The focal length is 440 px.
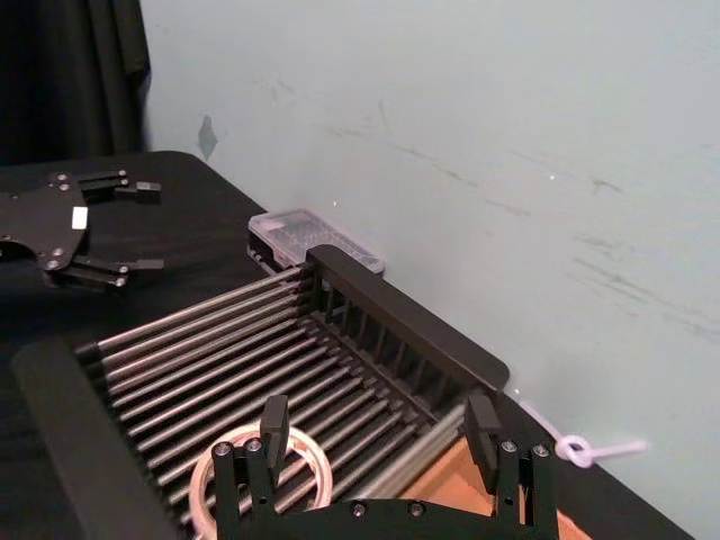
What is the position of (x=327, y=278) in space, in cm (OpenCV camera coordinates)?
(-3.3, 0.2, 41.7)

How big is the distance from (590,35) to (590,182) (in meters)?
0.096

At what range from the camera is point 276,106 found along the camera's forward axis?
0.591 metres

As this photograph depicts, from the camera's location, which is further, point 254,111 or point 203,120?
point 203,120

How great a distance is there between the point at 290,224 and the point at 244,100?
0.763 ft

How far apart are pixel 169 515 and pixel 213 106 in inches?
26.56

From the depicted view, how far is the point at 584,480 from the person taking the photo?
35.7 centimetres

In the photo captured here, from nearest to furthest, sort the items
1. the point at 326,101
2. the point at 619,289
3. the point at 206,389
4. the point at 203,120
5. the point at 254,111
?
the point at 619,289, the point at 206,389, the point at 326,101, the point at 254,111, the point at 203,120

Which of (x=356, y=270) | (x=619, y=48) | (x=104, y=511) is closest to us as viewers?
(x=104, y=511)

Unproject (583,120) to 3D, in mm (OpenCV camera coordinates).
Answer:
(154, -109, 307)

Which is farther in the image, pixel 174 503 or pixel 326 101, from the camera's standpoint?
pixel 326 101

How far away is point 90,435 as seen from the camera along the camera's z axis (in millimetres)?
239

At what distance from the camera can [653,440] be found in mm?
332

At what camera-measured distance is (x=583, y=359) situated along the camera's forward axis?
35.7cm

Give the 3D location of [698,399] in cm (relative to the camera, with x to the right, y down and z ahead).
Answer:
(23.0, 8.5, 30.1)

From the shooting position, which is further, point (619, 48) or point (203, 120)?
point (203, 120)

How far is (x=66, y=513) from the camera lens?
28.3cm

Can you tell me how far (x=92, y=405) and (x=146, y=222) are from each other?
0.406m

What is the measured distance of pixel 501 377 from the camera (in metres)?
0.318

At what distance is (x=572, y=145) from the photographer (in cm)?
31.7

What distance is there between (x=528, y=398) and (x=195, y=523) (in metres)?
0.296

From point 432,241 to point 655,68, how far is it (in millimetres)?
229

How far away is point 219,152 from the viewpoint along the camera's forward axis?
0.764m
